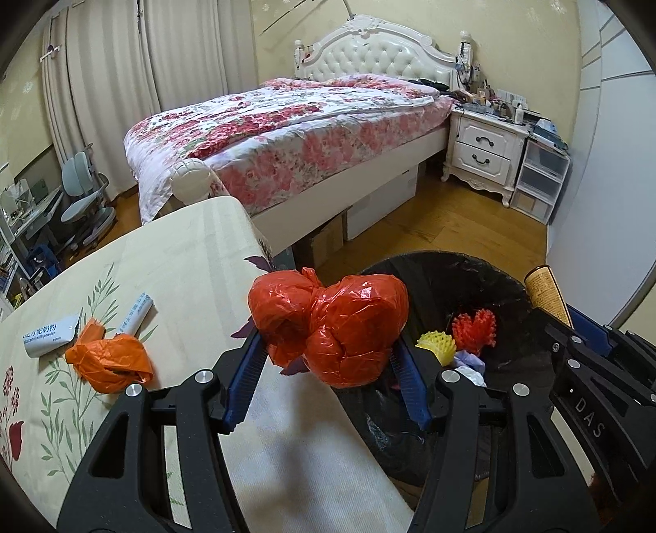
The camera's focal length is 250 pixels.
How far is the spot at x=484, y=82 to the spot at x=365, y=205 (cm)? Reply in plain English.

~148.3 cm

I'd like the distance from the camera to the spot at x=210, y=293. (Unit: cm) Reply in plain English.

Roughly 19.1 cm.

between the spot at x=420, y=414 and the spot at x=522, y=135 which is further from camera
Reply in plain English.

That's the spot at x=522, y=135.

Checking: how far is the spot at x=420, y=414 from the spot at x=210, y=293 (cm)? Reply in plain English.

18.0 cm or so.

